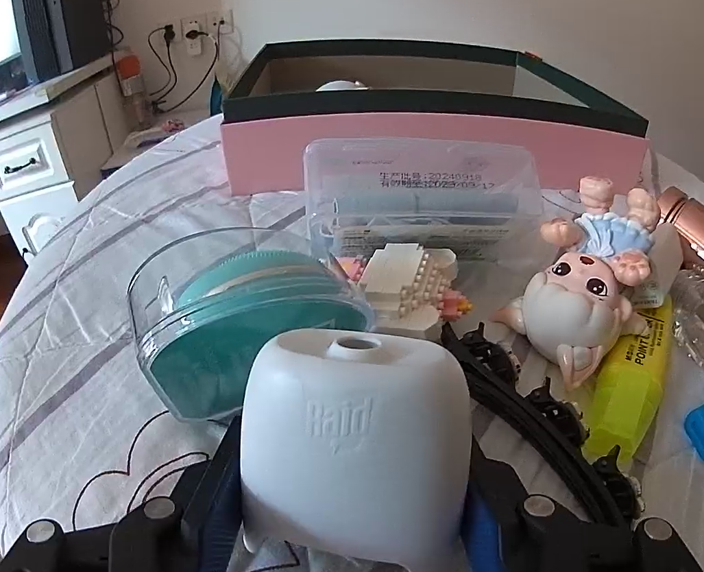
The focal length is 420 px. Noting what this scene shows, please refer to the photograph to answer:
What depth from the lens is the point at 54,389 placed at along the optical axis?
0.429ft

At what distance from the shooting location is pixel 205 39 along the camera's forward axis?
1.161 metres

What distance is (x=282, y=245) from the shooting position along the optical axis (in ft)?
0.650

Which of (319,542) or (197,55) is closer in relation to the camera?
(319,542)

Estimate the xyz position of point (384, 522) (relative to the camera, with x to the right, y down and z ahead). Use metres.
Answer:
(0.007, 0.048, 0.076)

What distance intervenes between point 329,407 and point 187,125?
1291mm

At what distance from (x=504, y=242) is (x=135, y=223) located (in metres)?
0.195

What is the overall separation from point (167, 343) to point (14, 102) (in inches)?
44.16

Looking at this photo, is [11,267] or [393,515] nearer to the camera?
[393,515]

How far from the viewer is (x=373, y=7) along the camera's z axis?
3.858ft

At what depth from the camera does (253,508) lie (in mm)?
82

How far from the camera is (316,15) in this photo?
3.852 ft

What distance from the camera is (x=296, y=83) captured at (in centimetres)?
41.0

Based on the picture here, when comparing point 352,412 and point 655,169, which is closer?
point 352,412

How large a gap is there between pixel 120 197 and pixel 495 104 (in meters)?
0.241

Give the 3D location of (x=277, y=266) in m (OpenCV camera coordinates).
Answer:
(-0.021, -0.006, 0.118)

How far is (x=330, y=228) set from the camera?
154 millimetres
